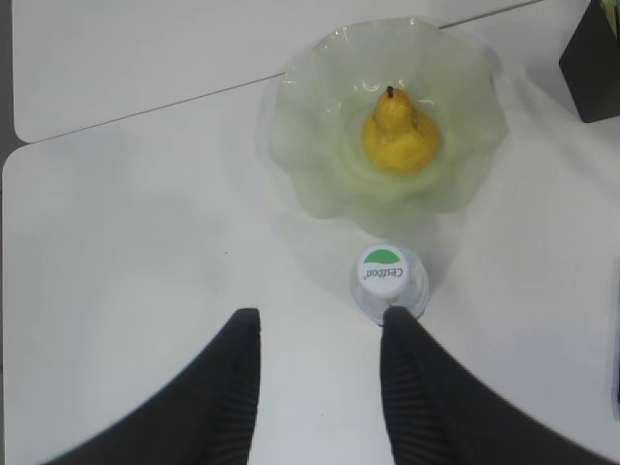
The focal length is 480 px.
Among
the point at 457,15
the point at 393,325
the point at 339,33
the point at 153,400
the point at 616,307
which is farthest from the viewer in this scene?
the point at 457,15

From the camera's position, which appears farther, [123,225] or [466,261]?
[123,225]

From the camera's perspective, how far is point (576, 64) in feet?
1.474

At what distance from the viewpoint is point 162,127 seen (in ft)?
1.827

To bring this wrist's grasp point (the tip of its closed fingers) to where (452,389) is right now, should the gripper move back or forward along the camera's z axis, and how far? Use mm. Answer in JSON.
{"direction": "back", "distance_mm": 39}

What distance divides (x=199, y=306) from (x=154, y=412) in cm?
43.3

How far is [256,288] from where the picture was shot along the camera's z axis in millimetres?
485

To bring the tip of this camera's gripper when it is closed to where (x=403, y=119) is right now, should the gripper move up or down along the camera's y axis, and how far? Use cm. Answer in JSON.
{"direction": "up", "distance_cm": 11.6}

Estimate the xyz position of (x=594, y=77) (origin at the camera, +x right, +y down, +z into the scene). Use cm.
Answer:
(25.0, -12.3, 42.3)

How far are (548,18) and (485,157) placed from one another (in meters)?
0.190

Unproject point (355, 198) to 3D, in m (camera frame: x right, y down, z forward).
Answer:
(0.045, -0.019, 0.479)

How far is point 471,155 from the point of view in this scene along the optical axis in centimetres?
44.8

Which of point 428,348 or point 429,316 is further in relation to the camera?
point 429,316

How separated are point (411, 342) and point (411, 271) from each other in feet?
0.646

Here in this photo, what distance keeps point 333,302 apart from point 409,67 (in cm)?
25.1

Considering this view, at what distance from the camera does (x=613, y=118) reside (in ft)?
1.511

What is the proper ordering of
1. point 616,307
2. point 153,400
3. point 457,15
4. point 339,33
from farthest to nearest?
1. point 457,15
2. point 339,33
3. point 616,307
4. point 153,400

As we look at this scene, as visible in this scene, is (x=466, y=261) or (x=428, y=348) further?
(x=466, y=261)

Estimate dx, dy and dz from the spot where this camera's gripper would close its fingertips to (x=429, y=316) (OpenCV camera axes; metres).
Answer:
(0.109, 0.061, 0.325)

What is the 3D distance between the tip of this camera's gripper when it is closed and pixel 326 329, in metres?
0.349

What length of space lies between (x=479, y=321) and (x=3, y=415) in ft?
1.625

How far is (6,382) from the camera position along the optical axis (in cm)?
51.4

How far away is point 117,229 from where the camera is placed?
534 millimetres

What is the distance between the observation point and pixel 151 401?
3.06 inches

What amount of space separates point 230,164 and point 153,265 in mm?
137

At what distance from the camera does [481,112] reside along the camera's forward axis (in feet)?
1.479

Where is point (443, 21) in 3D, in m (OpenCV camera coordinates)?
(0.144, -0.212, 0.523)
